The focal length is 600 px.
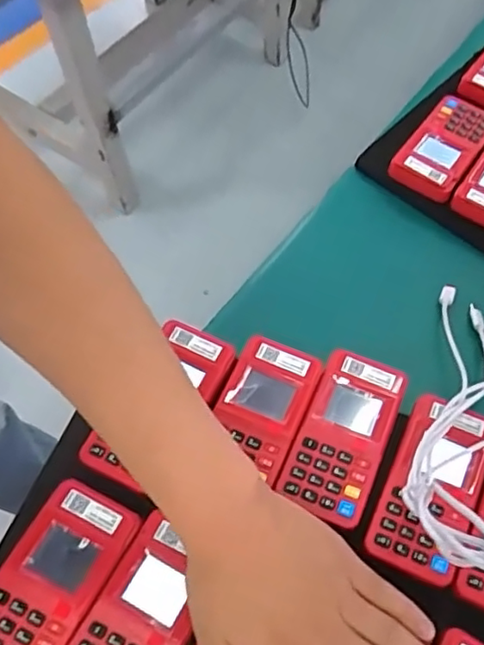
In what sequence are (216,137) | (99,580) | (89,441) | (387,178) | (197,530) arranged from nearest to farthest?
(197,530) < (99,580) < (89,441) < (387,178) < (216,137)

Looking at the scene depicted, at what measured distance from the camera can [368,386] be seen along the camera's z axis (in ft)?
1.412

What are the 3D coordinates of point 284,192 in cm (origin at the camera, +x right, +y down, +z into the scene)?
(14.9, -40.9, 189.7)

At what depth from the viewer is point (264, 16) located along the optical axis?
1613 millimetres

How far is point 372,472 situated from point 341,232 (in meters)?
0.314

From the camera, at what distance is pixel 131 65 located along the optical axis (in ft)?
6.307

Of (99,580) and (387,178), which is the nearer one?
(99,580)

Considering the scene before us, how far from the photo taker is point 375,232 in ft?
1.993

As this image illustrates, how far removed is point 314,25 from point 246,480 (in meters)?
1.807

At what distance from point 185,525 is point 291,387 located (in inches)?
5.50

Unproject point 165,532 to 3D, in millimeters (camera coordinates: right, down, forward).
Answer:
(-45, 134, 387)

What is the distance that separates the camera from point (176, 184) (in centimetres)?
203.5

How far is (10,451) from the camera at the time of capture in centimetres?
88.1

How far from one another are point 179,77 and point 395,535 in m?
1.780

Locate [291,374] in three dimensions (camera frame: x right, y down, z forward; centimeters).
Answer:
(4.0, 3.8, 43.8)

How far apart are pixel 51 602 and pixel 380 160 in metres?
0.439

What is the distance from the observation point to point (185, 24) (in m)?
1.793

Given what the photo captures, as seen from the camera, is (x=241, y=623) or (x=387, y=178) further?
(x=387, y=178)

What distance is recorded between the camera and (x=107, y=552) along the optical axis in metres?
0.386

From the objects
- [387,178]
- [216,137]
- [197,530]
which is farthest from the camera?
[216,137]

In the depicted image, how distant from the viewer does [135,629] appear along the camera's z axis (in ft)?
1.199

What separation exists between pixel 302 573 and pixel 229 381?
15.7 centimetres

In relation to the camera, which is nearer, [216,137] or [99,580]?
[99,580]
